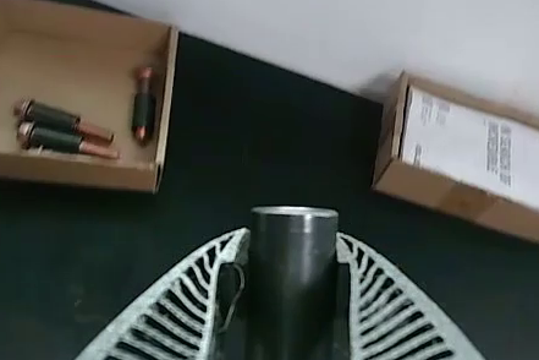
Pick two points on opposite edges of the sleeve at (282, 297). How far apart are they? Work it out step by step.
Real size ≈ 2.0 cm
Edge pixels: (245, 295), (337, 301)
Apparent size = √((337 - 245)² + (301 - 295)²) = 92 px
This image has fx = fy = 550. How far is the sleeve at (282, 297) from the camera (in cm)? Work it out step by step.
Depth = focal length · real size / apparent size = 550 · 2.0 / 92 = 12.0 cm
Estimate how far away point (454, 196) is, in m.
0.506
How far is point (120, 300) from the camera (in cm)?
40.0
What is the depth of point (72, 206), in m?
0.436
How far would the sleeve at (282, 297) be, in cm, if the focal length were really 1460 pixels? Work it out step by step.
Depth = focal length · real size / apparent size = 1460 · 2.0 / 92 = 31.7 cm
